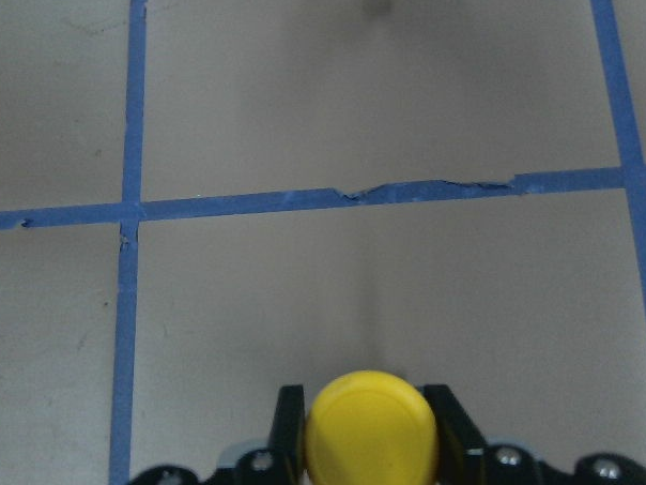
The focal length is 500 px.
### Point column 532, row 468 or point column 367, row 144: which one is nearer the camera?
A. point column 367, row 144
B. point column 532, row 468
B. point column 532, row 468

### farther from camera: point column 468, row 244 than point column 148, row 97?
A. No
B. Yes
A. No

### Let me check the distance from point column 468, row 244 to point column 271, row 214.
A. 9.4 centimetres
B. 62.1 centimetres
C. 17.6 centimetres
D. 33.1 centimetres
A. 9.4 centimetres

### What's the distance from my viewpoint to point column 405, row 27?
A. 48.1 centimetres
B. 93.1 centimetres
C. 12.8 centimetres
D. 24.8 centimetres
D. 24.8 centimetres

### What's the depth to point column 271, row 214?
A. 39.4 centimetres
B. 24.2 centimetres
B. 24.2 centimetres

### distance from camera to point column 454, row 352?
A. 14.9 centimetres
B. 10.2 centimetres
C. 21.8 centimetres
C. 21.8 centimetres

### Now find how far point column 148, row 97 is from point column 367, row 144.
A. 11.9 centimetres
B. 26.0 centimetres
A. 11.9 centimetres

